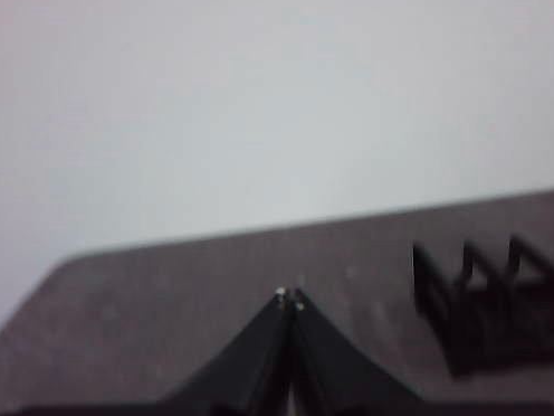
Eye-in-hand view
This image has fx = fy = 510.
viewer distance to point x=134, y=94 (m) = 0.76
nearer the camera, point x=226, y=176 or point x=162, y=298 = point x=162, y=298
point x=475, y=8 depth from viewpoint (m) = 0.74
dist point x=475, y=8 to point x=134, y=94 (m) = 0.52
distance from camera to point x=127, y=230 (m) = 0.83
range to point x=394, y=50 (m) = 0.76
